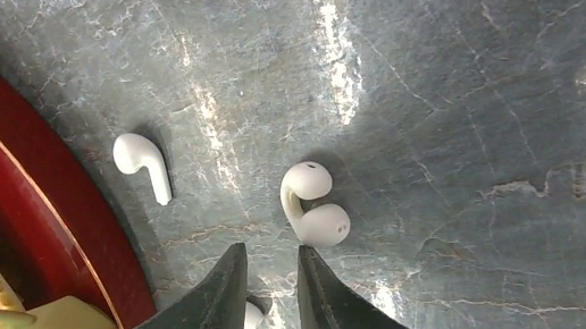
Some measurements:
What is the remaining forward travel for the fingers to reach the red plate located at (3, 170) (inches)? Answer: 3.0
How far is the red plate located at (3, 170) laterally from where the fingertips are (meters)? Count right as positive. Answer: -0.138
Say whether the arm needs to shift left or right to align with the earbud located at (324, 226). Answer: right
